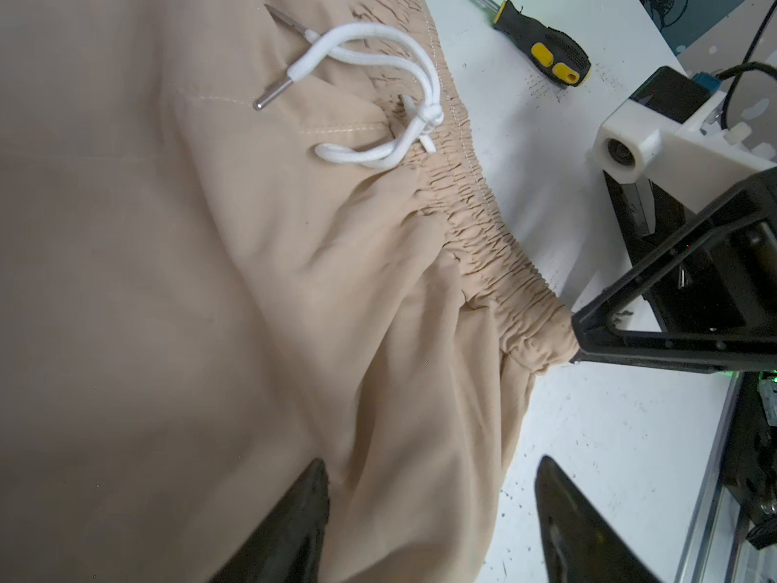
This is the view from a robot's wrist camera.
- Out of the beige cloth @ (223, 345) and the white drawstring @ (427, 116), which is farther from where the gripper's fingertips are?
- the white drawstring
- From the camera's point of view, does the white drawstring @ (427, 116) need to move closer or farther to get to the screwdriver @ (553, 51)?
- farther
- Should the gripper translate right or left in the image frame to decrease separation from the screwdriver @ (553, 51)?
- right
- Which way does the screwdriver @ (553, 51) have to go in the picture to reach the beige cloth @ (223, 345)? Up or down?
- down
